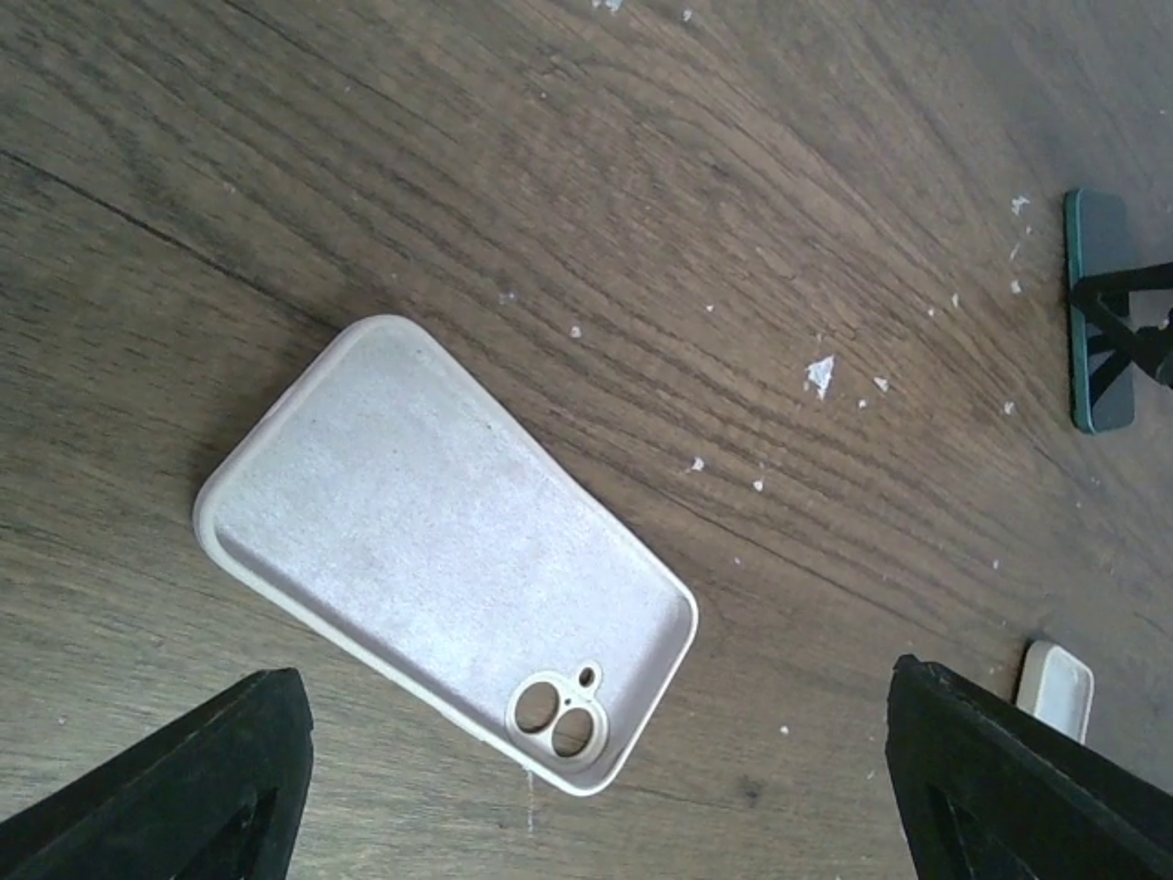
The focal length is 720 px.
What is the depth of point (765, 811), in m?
0.287
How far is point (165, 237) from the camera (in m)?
0.165
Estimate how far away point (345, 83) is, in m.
0.187
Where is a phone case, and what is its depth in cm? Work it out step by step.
Pixel: (389, 505)
Edges: (383, 671), (535, 442)
Span in the image = √((535 - 383)² + (671 - 442)²) = 275 px
True span ≈ 7.7 cm
Depth = focal length × true span / span in the image = 720 × 7.7 / 275 = 20.2 cm
